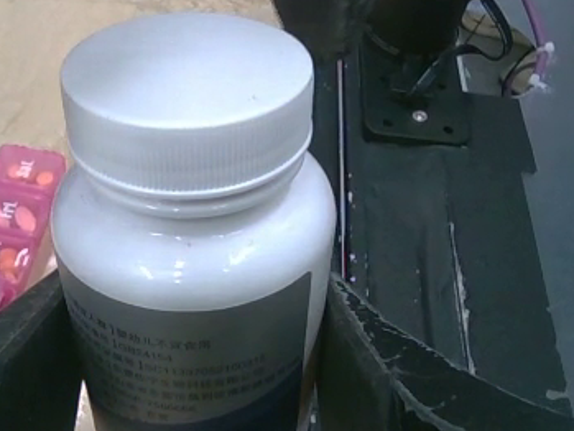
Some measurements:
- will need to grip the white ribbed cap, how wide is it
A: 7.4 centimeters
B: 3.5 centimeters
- B
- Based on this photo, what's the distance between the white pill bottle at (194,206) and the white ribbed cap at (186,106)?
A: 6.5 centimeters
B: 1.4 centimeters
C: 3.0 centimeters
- B
